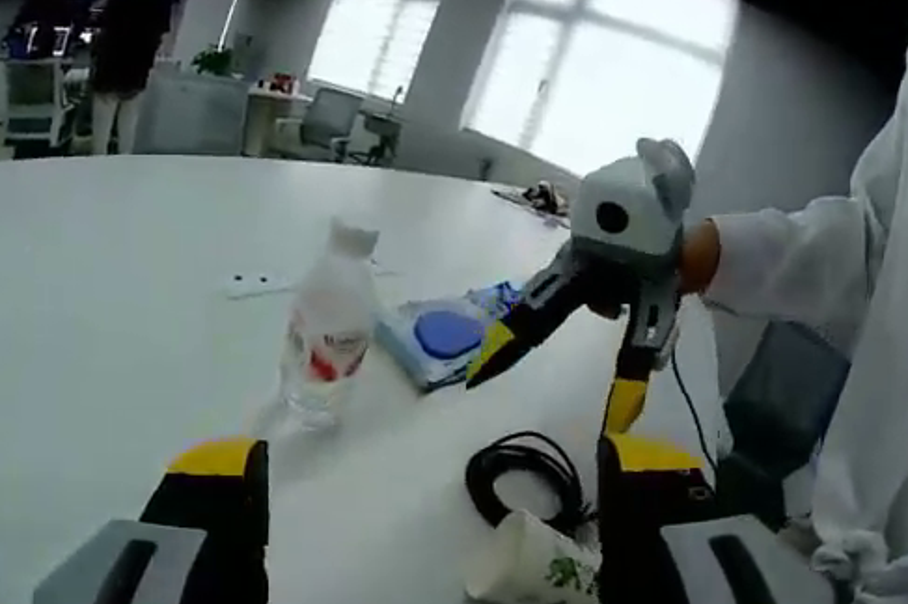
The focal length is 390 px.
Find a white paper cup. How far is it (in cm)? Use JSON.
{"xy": [530, 571], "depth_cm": 17.3}
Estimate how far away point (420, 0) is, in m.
3.05
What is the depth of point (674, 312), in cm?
21.8
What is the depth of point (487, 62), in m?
2.72
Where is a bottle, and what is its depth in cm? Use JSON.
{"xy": [332, 319], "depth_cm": 24.7}
